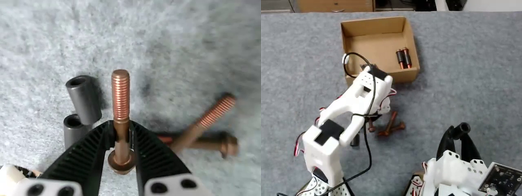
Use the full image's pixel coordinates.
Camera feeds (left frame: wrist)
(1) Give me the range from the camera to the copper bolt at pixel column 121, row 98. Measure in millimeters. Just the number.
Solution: 107
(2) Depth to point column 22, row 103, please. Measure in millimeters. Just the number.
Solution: 155
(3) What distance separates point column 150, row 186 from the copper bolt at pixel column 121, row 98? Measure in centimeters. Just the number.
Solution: 5.0
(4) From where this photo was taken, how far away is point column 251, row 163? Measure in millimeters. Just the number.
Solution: 175
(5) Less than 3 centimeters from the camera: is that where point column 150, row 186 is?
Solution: No.
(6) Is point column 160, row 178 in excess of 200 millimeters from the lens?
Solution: No.
